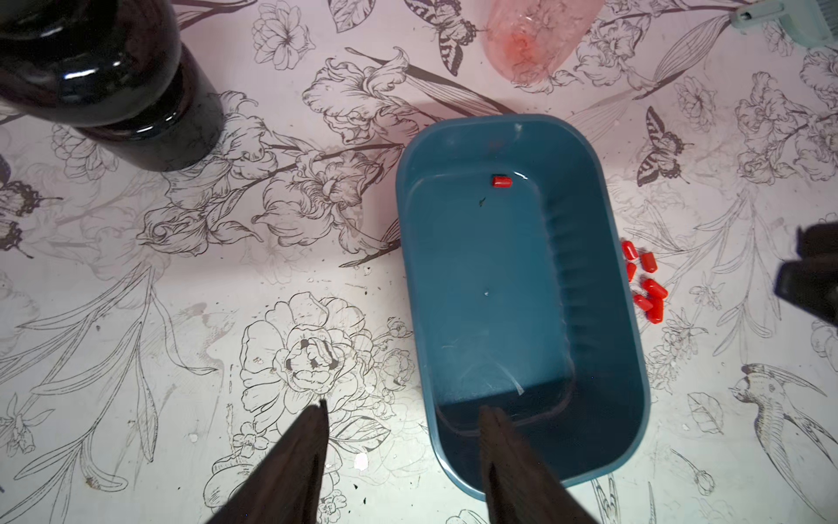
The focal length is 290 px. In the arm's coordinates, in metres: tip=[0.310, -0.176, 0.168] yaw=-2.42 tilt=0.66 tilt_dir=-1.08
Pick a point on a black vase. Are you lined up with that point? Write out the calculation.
Black vase: at (100, 70)
Spot straight below the gripper: (373, 356)
Offset right in the image ≈ -0.147 m
Offset up in the image ≈ 0.149 m
Image right, in the arm's axes = (cos(yaw), sin(yaw)) = (cos(-2.42), sin(-2.42)) = (-0.751, -0.661)
Image up, in the arm's axes = (-sin(yaw), cos(yaw)) = (0.661, -0.751)
Move = offset right × image right + offset up × image up = -0.147 × (-0.751, -0.661) + 0.149 × (0.661, -0.751) = (0.209, -0.015) m
Goal = tip + move = (0.310, -0.176) + (0.209, -0.015) = (0.519, -0.191) m
Length of the move = √(0.209² + (-0.015)²) = 0.210 m
Lined up (within 0.02 m)? 0.210 ≥ 0.02, so no
